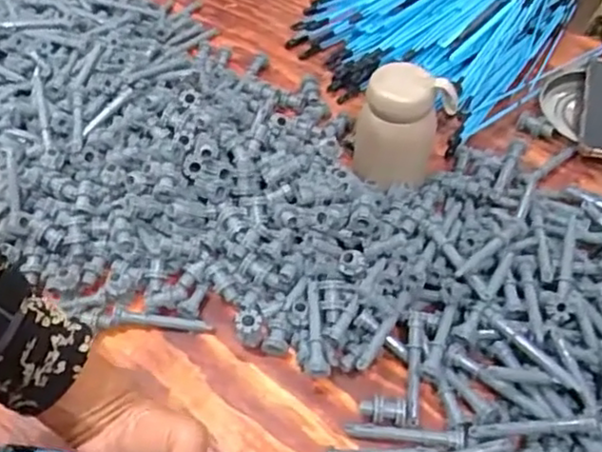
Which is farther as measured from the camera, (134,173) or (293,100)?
(293,100)

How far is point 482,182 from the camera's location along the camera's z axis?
755 millimetres

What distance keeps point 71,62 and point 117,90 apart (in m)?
0.10

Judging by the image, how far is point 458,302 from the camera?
63.9cm

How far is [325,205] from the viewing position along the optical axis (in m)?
0.67

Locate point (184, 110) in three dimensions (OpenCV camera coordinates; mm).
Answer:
(-133, -132, 770)

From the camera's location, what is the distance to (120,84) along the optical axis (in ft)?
2.51

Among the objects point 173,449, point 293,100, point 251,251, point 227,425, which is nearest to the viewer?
point 173,449

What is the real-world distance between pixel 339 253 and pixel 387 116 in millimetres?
147

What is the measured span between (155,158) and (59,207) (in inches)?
4.50

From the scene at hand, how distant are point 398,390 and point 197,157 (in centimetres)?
31.0

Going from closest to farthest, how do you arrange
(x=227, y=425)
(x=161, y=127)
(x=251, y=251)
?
(x=227, y=425)
(x=251, y=251)
(x=161, y=127)

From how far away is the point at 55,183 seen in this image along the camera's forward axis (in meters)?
0.72

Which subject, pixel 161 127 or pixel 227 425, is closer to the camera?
pixel 227 425

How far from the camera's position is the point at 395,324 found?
63.3 cm

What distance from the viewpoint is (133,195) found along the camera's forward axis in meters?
0.70

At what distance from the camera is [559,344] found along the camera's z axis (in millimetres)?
611

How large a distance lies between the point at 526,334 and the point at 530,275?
0.212 feet

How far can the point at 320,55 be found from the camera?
0.93 meters

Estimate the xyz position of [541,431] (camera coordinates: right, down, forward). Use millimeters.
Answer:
(194, 166, 570)

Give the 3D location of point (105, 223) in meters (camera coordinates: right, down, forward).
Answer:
(-0.204, -0.003, 0.700)

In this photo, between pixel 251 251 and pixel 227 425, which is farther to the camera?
pixel 251 251

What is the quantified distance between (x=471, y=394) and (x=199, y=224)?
30.3 centimetres
